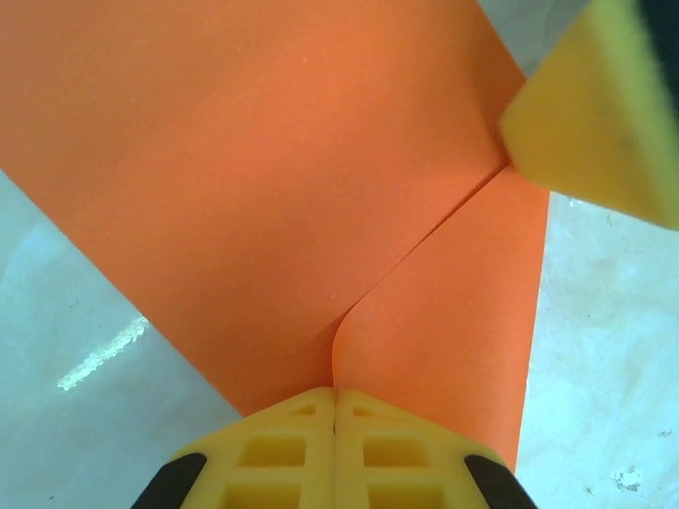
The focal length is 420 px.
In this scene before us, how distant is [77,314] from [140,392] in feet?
0.068

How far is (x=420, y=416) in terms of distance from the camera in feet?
0.318

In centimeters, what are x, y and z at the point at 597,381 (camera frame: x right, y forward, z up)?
(6.7, 10.4, -3.1)

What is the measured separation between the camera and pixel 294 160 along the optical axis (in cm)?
8.7

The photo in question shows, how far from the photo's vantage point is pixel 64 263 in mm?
83

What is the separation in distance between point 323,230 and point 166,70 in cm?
4.4

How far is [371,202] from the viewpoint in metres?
0.091

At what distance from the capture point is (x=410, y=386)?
0.312ft

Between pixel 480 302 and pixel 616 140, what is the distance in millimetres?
49

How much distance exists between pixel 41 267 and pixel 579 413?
128mm

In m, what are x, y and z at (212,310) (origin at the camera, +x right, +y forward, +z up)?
(-0.025, 0.088, -0.011)

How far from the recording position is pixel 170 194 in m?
0.084

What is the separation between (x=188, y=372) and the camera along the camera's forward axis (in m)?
0.089

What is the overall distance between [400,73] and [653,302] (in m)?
0.084

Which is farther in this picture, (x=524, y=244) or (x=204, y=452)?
(x=524, y=244)

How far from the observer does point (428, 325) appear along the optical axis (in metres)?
0.094

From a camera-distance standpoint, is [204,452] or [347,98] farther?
[347,98]

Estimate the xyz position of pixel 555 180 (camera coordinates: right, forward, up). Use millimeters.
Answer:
(40, 74, 14)

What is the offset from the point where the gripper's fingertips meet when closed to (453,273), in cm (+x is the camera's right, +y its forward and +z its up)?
(2.6, 0.0, 3.1)

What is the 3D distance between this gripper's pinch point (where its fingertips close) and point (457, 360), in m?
0.030

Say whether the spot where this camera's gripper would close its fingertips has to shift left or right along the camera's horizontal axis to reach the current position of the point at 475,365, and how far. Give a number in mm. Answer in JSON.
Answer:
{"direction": "right", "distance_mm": 33}

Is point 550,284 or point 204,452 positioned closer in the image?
point 204,452

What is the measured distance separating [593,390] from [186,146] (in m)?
0.112

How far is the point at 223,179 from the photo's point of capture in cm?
8.6
